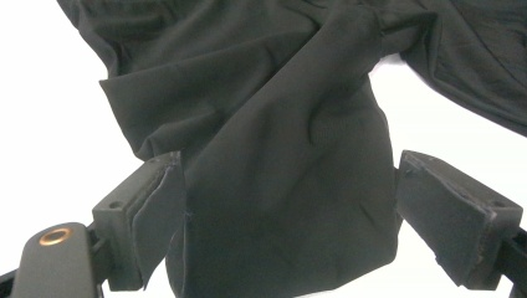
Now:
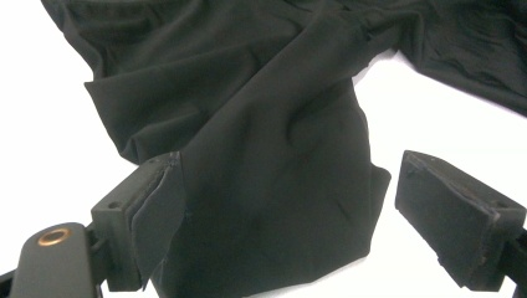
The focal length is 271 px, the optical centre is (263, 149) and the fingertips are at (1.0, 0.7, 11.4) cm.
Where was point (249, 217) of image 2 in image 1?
[268, 219]
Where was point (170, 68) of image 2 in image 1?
[185, 66]
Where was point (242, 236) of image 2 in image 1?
[263, 239]
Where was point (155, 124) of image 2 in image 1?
[171, 124]
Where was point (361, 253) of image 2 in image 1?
[386, 259]
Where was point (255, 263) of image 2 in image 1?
[276, 267]
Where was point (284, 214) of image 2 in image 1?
[305, 216]
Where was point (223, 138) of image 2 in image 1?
[241, 138]
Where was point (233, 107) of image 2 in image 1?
[250, 106]
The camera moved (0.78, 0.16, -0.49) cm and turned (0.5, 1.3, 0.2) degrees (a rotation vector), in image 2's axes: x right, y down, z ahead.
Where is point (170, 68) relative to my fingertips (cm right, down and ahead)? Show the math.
Same point in image 1: (185, 66)
Lens distortion: small
Without the rotation = (185, 66) rotated by (-0.5, -1.3, -0.2) degrees = (178, 68)
Disparity in x = 178 − 170 = 8 px, too small to triangulate
Estimated depth ≈ 19.1 cm
Right of the camera = (x − centre x) × depth / focal length = (170 − 263) × 19.1 / 271 = -6.6 cm
Down from the camera = (y − centre y) × depth / focal length = (68 − 149) × 19.1 / 271 = -5.7 cm
From the fingertips = (right, down, depth) − fingertips = (-6.6, -5.7, 19.1) − (1.0, 0.7, 11.4) = (-7.6, -6.4, 7.7) cm
Would closing now pinch that exact spot? no
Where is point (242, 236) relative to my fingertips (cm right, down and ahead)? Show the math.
Same point in image 1: (263, 239)
Lens distortion: small
Without the rotation = (263, 239) rotated by (-0.5, -1.3, -0.2) degrees = (257, 242)
Disparity in x = 257 − 242 = 15 px
Pixels from centre = 257 − 263 = -6 px
Depth = (focal length × move right − pixels from centre × move ahead) / disparity = (271 × 0.78 − (-6) × (-0.49)) / 15 = (211.38 − 2.94) / 15 = 208.44 / 15 = 13.9 cm
Right of the camera = (x − centre x) × depth / focal length = (242 − 263) × 13.9 / 271 = -1.1 cm
Down from the camera = (y − centre y) × depth / focal length = (236 − 149) × 13.9 / 271 = 4.5 cm
From the fingertips = (right, down, depth) − fingertips = (-1.1, 4.5, 13.9) − (1.0, 0.7, 11.4) = (-2.1, 3.8, 2.5) cm
Would closing now pinch that exact spot? no
